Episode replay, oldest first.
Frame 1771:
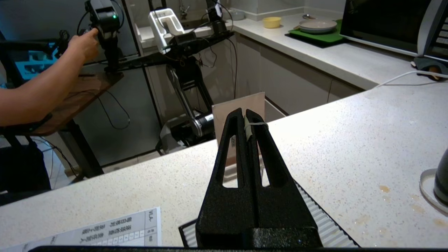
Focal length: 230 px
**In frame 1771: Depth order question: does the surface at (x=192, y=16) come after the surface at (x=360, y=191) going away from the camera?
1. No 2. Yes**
2.

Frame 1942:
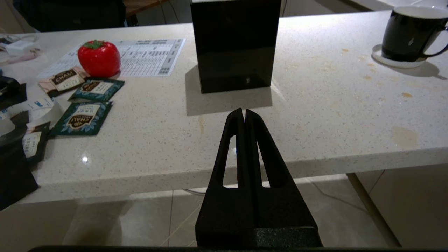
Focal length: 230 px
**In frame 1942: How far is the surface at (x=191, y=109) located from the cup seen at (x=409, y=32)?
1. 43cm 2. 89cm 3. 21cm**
1.

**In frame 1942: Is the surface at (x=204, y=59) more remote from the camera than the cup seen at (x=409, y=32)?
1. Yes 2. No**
2.

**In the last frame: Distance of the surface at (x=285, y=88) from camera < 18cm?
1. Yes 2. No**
2.

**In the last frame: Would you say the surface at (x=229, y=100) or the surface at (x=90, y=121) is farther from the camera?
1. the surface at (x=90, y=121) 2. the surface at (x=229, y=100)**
2.

